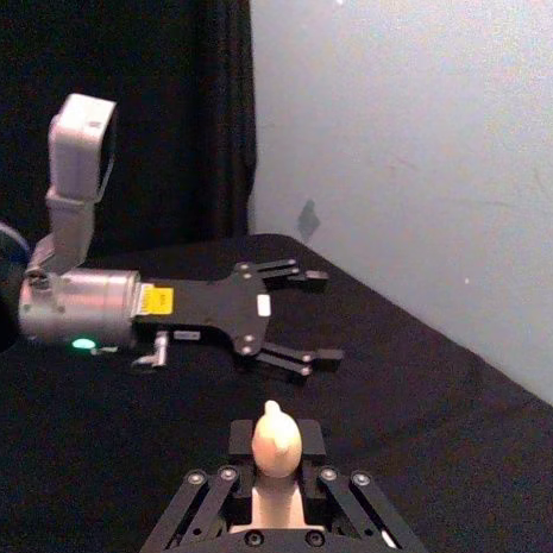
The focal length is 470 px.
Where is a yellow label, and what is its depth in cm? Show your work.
Location: (156, 297)
Edges: (142, 299), (173, 299)
Apparent span = 173 - 142 = 31 px
True span ≈ 2.2 cm
Depth = focal length · true span / apparent span = 470 · 2.2 / 31 = 33.4 cm
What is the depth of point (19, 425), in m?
0.416
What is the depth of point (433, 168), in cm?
53.7
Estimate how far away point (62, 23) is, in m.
0.759
